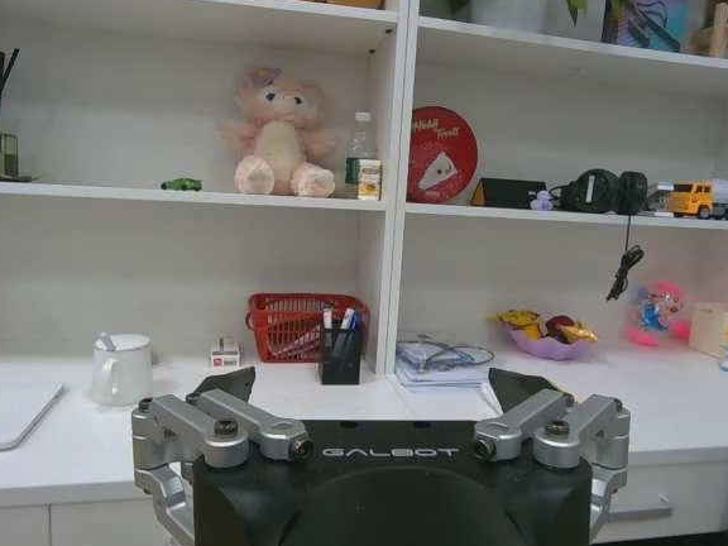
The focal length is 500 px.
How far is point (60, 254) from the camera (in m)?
1.065
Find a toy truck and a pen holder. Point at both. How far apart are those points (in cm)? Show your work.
Toy truck: pixel (715, 197), depth ≈ 116.8 cm
Pen holder: pixel (339, 367), depth ≈ 91.8 cm
Offset across the image ≈ 96.0 cm
Depth offset = 116.8 - 91.8 = 25.0 cm
Total distance = sqrt(offset across the image^2 + depth offset^2) = sqrt(96.0^2 + 25.0^2) = 99.2 cm
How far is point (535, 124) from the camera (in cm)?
122.9
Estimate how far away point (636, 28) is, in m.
1.075
